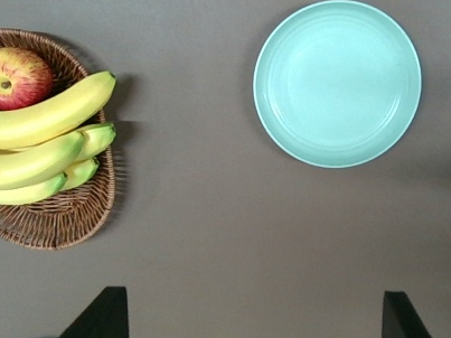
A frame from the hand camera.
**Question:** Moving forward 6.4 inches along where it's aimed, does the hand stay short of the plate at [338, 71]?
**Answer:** Yes

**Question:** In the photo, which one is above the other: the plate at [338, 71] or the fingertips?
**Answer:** The plate at [338, 71]

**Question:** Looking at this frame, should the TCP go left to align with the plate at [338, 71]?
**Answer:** No

